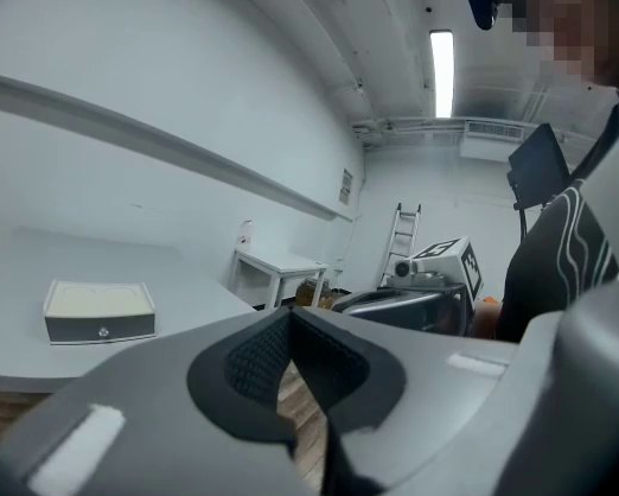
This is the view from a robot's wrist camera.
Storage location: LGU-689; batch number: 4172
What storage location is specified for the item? LGU-689
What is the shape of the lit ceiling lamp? Long and rectangular
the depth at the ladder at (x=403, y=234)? ~9.7 feet
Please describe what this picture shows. The picture shows a wide-angle view past a gripper's grey and black jaws into a white-walled room with tables, a small box with a knob, a ladder, and a person partly visible at the right.
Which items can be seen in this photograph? In view are a gripper, a small box with a knob, white tables, a ladder, a ceiling light, a dark screen-like panel, a device with a black-and-white marker, and part of a person.
